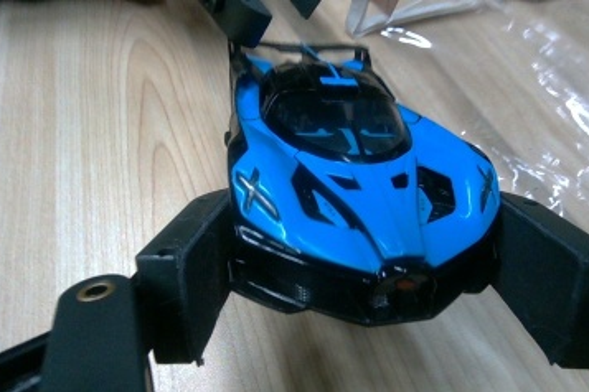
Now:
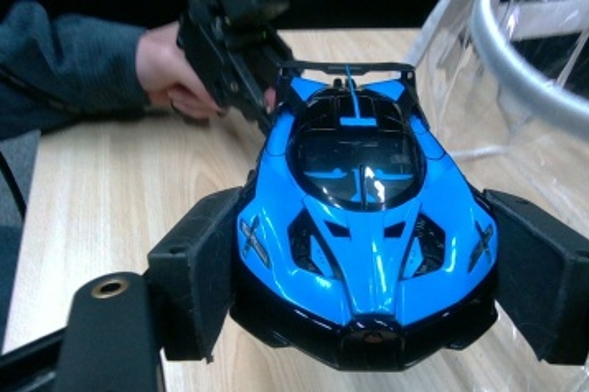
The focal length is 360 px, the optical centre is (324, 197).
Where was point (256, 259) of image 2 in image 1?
moved
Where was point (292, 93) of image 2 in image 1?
moved
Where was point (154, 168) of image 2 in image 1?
[73, 38]
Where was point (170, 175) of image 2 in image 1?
[96, 45]
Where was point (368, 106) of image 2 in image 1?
moved
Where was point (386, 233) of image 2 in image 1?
moved
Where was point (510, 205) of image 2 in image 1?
on the gripper
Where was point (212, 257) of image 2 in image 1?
on the gripper
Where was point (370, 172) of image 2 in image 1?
moved
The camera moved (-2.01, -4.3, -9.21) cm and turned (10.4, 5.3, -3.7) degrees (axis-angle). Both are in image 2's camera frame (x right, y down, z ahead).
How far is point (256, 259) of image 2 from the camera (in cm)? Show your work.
Same point in image 1: it moved, so can't triangulate
Estimated depth ≈ 7.8 cm
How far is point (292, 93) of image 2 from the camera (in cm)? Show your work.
Same point in image 1: it moved, so can't triangulate
Estimated depth ≈ 10.8 cm
